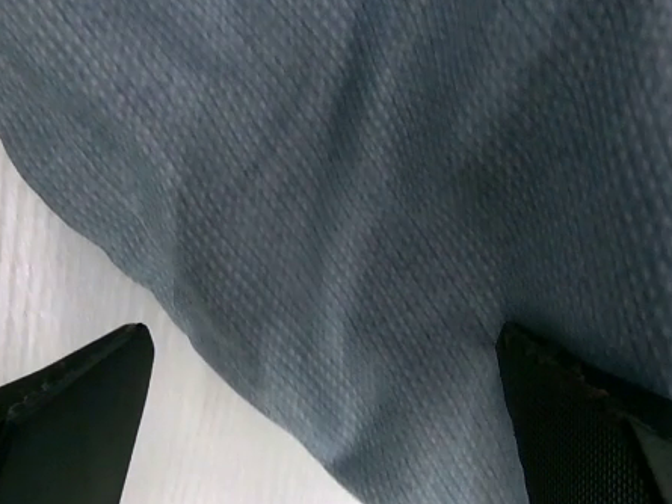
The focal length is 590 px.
What distance is the spot at pixel x=310, y=361 from the camera at?
Answer:
~0.159 m
distance from camera to the spot at pixel x=665, y=58?
Answer:
~0.102 m
distance camera the spot at pixel x=568, y=378
Answer:
~0.108 m
